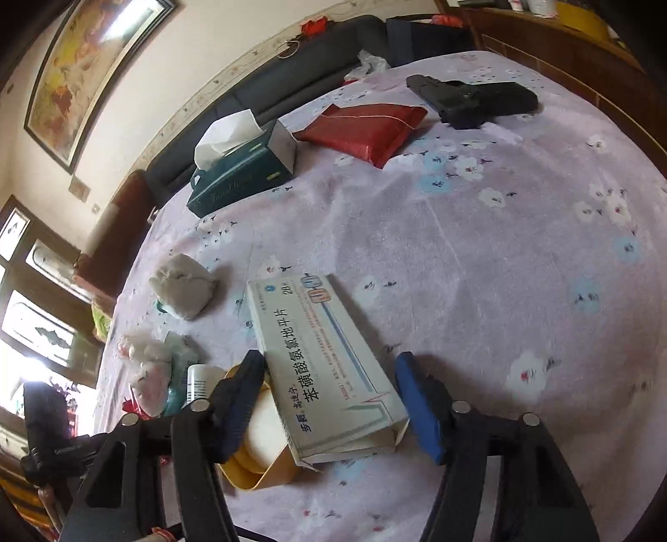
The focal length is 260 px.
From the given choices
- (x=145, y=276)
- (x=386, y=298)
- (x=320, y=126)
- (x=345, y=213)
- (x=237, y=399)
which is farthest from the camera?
(x=145, y=276)

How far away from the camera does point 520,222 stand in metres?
0.121

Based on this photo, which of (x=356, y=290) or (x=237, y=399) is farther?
(x=356, y=290)

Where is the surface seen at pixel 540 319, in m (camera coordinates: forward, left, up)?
(0.095, -0.105, -0.015)

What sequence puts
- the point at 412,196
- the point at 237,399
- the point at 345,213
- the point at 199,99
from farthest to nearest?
1. the point at 199,99
2. the point at 345,213
3. the point at 412,196
4. the point at 237,399

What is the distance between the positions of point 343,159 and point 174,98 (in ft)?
5.638

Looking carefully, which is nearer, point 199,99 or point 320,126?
point 320,126

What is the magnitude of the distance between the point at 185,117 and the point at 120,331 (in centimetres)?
157.8

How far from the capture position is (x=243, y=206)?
0.260m

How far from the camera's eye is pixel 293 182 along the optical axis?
0.239 meters

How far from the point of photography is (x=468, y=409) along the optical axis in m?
0.069

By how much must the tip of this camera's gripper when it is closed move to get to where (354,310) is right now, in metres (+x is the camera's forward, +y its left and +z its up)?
(0.025, -0.014, 0.023)

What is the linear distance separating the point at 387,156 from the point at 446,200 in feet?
0.257

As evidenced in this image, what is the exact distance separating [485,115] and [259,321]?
0.256 meters

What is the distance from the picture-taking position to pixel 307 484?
113mm

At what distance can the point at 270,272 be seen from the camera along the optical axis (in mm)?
208

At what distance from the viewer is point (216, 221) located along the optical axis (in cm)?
27.5

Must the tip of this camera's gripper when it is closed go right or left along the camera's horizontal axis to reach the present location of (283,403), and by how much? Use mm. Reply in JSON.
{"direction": "left", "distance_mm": 20}

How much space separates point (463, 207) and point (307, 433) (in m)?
0.158

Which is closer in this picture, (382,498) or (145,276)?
(382,498)

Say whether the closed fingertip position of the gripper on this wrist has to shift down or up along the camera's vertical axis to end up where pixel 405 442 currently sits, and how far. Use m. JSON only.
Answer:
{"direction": "down", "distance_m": 0.038}

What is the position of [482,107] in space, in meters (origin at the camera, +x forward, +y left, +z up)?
(0.159, -0.141, 0.167)

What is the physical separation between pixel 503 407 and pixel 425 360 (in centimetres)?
4.8

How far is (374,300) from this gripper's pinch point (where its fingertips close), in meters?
0.044

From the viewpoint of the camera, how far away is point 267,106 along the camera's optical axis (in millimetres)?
1017

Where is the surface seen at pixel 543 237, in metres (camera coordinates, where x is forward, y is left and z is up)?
(0.108, -0.125, 0.030)

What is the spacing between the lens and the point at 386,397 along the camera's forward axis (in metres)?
0.098
